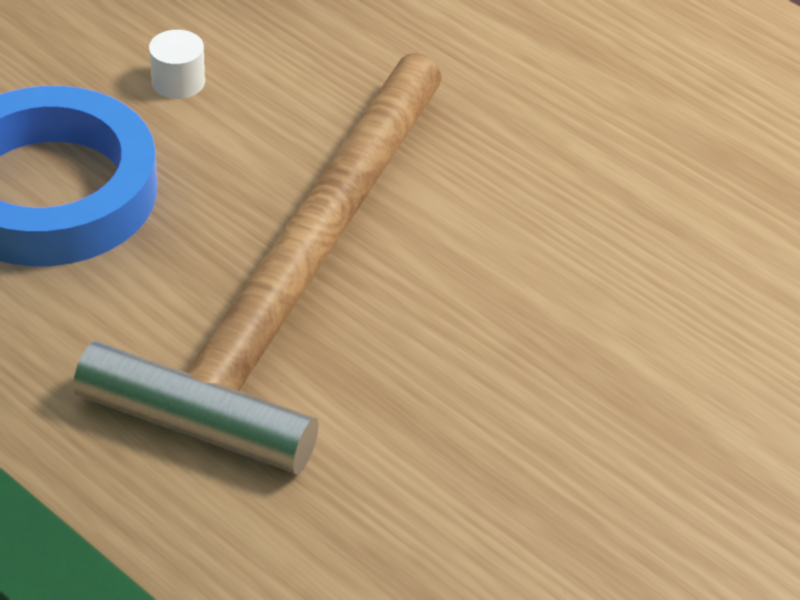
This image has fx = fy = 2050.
| the cylinder at (177,64) observed depth | 107.8 centimetres |
| distance camera to the point at (254,447) | 90.5 centimetres |
| lens-to-hammer at (265,303) distance | 95.6 centimetres |
| the point at (185,7)/the point at (717,436) farther from lens | the point at (185,7) |
